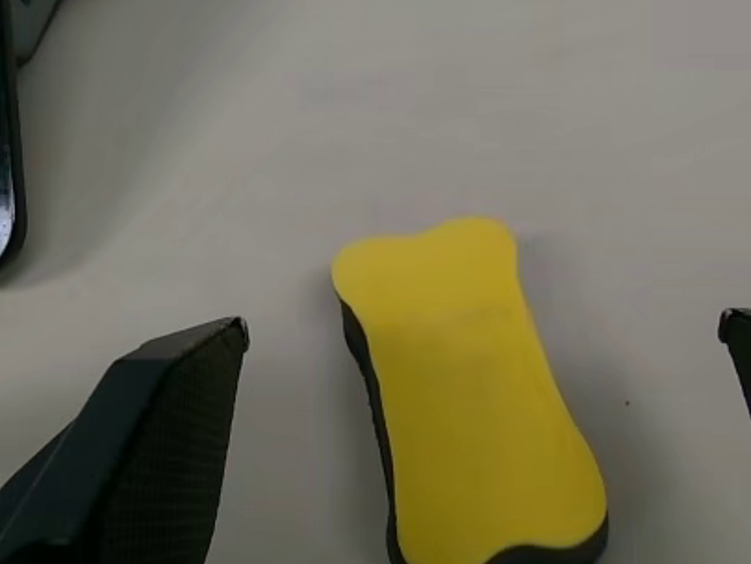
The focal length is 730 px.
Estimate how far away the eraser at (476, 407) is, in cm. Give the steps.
Actual size ≈ 3.3 cm
Edge pixels: (376, 430), (559, 389)
Size in the image = √((559 − 376)² + (430 − 389)²) = 188 px
Distance from the camera = focal length × actual size ÷ size in the image = 730 × 3.3 ÷ 188 = 12.8 cm
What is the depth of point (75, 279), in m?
0.168
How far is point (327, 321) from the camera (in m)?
0.157
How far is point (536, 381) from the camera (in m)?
0.130
